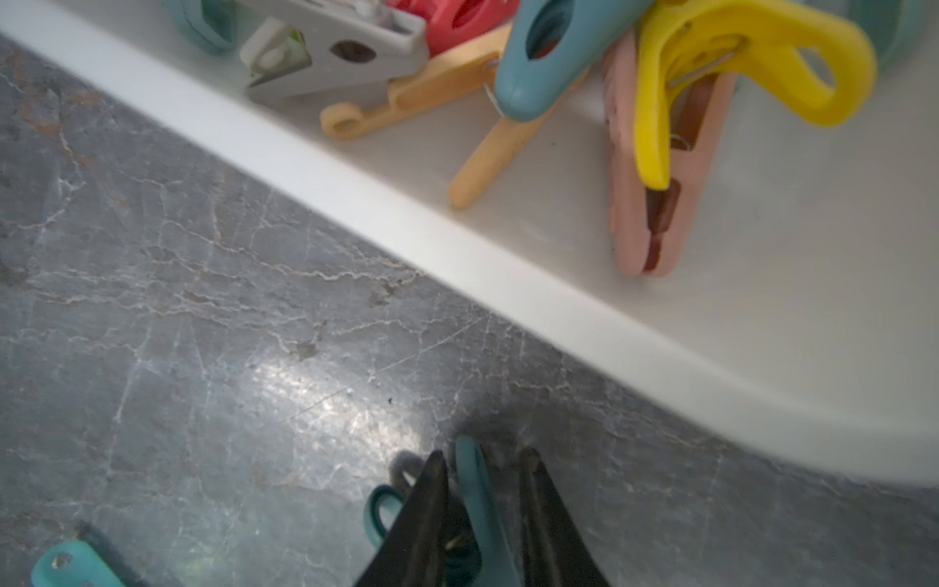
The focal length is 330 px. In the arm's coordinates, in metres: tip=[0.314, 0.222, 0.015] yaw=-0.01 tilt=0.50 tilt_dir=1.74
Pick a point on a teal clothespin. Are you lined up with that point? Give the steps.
Teal clothespin: at (473, 487)
Spot straight below the gripper: (478, 474)
Offset right in the image ≈ -0.001 m
Offset up in the image ≈ -0.002 m
Image right, in the arm's axes = (cos(yaw), sin(yaw)) = (cos(-0.01), sin(-0.01)) = (1.000, -0.010)
Image up, in the arm's axes = (-sin(yaw), cos(yaw)) = (0.010, 1.000)
Move = offset right × image right + offset up × image up = -0.001 × (1.000, -0.010) + (-0.002) × (0.010, 1.000) = (-0.001, -0.002) m
New position = tip + move = (0.314, 0.222) + (-0.001, -0.002) = (0.313, 0.220) m
Length of the move = √((-0.001)² + (-0.002)²) = 0.002 m
Lined up (within 0.02 m)? 0.002 < 0.02, so yes
